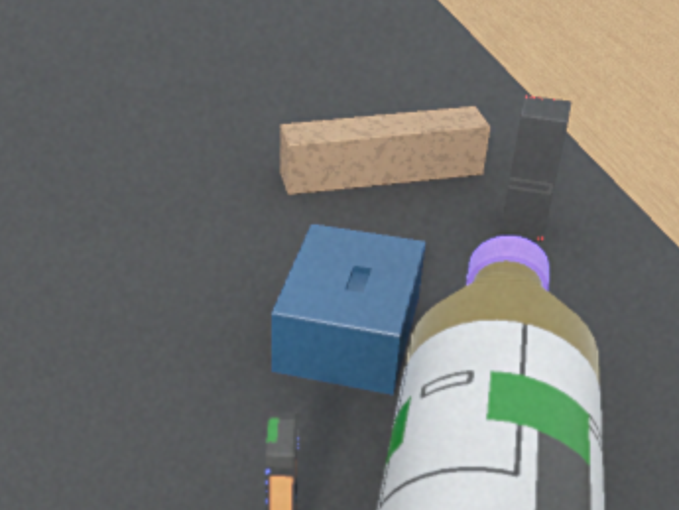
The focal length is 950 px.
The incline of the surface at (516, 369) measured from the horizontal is 3 degrees.
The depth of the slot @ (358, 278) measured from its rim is 0.3cm.
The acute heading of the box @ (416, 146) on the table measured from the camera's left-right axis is 14 degrees.
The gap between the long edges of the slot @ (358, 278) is 0.7cm.
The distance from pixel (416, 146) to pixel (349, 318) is 14.8cm.
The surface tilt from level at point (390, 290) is 0 degrees.
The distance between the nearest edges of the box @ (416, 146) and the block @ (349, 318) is 6.9cm.
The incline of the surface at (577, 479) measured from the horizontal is 40 degrees.
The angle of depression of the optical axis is 36 degrees.
